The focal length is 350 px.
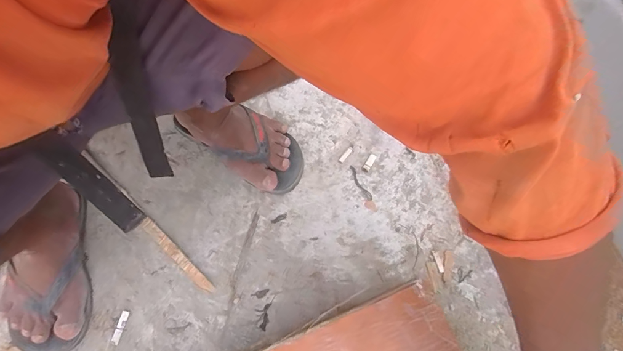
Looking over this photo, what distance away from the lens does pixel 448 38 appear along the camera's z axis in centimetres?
13.0

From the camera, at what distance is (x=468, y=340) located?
44.1 cm

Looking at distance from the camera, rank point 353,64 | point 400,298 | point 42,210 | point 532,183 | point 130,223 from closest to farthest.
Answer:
point 353,64, point 532,183, point 130,223, point 400,298, point 42,210

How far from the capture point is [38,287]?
1.454 feet

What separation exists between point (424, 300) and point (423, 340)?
0.042 meters

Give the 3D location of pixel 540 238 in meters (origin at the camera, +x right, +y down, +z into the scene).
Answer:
(0.120, 0.033, 0.182)

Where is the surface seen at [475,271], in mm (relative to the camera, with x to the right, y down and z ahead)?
(226, 133, 477)

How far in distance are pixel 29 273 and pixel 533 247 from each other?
0.552 m

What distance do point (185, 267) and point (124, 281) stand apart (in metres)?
0.092

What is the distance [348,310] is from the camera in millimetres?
383

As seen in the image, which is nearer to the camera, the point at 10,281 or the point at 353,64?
the point at 353,64

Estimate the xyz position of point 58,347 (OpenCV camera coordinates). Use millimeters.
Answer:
(-321, 219, 440)

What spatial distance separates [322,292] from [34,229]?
0.370 m

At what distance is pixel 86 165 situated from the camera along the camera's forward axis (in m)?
0.302

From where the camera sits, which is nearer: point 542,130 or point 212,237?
point 542,130

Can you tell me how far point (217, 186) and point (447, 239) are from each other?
0.354m

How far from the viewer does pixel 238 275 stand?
0.483 m

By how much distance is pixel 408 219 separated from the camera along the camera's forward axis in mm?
510

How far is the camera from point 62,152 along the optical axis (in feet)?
0.959

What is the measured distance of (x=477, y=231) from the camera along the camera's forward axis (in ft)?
0.682

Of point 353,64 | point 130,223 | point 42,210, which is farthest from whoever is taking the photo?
point 42,210

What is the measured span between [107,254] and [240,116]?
280 millimetres

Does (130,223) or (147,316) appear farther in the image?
(147,316)
